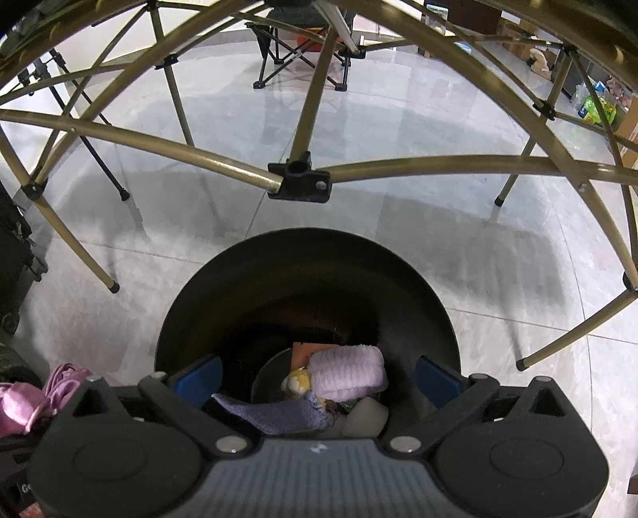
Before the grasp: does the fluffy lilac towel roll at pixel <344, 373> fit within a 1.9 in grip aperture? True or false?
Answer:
False
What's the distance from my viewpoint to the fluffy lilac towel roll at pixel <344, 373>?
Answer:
33.4 cm.
